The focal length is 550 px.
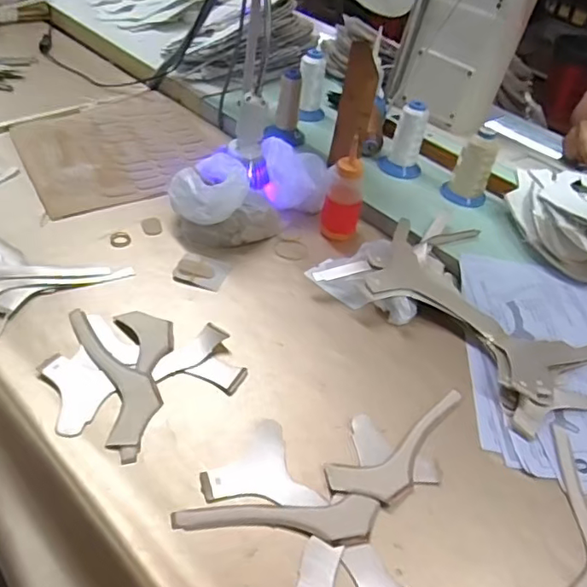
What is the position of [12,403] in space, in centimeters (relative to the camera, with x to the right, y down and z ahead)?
(-27.4, 10.7, 53.9)

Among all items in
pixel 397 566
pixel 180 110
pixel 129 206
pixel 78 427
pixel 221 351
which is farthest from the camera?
pixel 180 110

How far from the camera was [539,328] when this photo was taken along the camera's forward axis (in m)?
0.67

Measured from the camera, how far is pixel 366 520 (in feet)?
1.59

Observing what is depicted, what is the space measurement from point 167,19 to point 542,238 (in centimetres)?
89.6

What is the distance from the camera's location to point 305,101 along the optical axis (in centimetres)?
97.0

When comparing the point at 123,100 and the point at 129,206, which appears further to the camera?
the point at 123,100

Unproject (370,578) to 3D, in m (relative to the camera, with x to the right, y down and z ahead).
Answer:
(0.063, 0.232, 0.452)

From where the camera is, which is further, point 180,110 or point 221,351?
point 180,110

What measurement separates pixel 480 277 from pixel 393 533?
0.36 meters

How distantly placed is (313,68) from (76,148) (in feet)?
1.33

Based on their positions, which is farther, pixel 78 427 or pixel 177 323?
pixel 177 323

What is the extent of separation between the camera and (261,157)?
2.526 ft

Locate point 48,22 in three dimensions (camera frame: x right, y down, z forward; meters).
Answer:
(-0.521, -0.575, 1.176)

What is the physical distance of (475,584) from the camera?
0.46 metres

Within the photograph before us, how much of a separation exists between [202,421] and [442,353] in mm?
285

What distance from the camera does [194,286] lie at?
0.67m

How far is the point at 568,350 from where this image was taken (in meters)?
0.64

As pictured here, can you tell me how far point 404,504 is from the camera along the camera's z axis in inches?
19.69

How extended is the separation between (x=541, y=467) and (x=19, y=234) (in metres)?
0.66

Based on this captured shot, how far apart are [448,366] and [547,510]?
0.18m

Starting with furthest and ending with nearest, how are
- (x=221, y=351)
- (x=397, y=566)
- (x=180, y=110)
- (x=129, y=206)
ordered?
1. (x=180, y=110)
2. (x=129, y=206)
3. (x=221, y=351)
4. (x=397, y=566)

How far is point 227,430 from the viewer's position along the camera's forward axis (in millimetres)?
538
